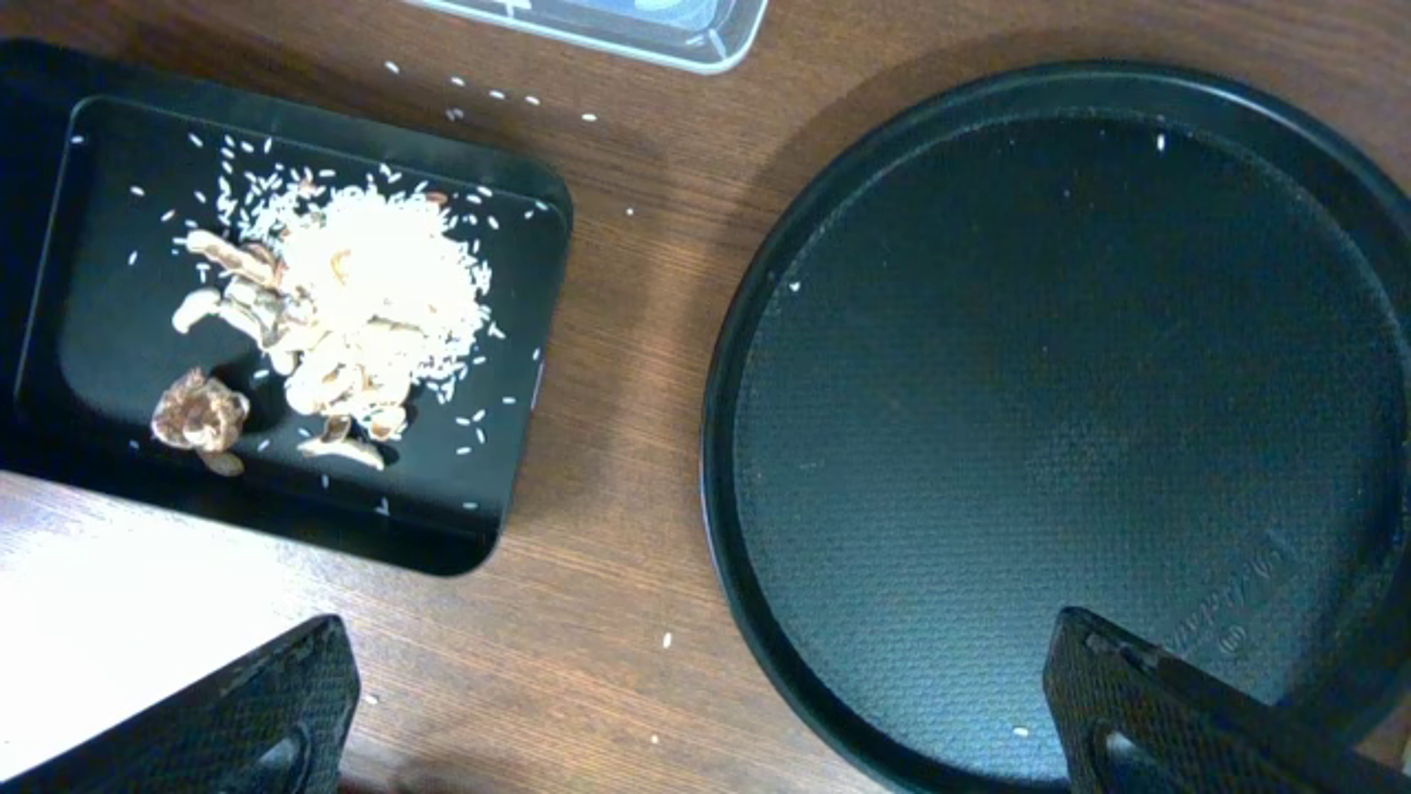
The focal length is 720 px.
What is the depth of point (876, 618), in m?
0.35
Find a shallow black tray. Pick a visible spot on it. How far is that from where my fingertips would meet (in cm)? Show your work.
Where the fingertips would meet: at (699, 652), depth ≈ 9.5 cm
Shallow black tray: at (100, 117), depth ≈ 34.6 cm
Forward = object depth - fingertip depth = 34.6 - 9.5 = 25.1 cm
Right of the fingertips ≈ -29.5 cm
Down from the fingertips ≈ -17.1 cm
Total distance = sqrt(forward^2 + right^2 + down^2) = sqrt(25.1^2 + (-29.5)^2 + (-17.1)^2) = 42.3 cm
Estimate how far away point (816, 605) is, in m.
0.35
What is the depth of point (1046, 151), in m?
0.34
